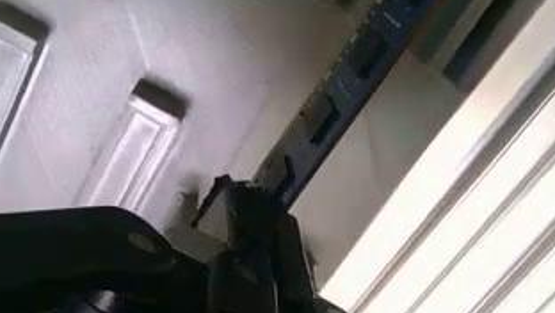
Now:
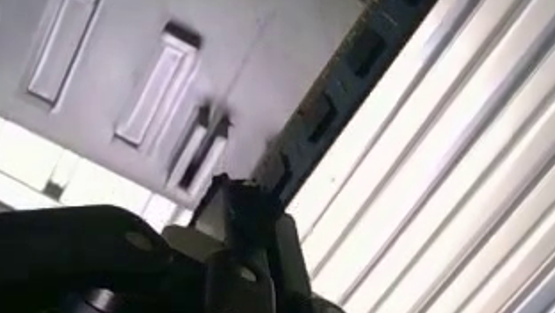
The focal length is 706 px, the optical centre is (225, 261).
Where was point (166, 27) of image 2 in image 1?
[137, 87]
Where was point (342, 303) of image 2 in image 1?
out of view
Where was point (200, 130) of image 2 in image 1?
hidden
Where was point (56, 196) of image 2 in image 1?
out of view
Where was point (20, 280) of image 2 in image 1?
on the gripper
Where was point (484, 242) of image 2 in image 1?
out of view
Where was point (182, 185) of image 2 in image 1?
hidden
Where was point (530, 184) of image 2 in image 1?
out of view
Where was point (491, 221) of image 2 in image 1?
out of view
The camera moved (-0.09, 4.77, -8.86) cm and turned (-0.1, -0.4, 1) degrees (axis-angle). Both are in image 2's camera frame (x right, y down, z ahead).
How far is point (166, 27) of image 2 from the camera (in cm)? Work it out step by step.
Match in image 1: (137, 87)
Lens distortion: small
Without the rotation = (137, 87) rotated by (0.1, 0.4, -1) degrees = (139, 87)
Shift in y = 87 − 27 = 60 px
Pixels from centre = 87 − 261 = -174 px
Depth = (focal length × move down − pixels from centre × move ahead) ÷ shift = (706 × 4.77 − (-174) × (-8.86)) ÷ 60 = (3367.62 − 1541.64) ÷ 60 = 1825.98 ÷ 60 = 30.4 cm
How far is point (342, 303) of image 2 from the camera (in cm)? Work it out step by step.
Match in image 1: out of view, so can't triangulate
Depth by eye ≈ 38.0 cm
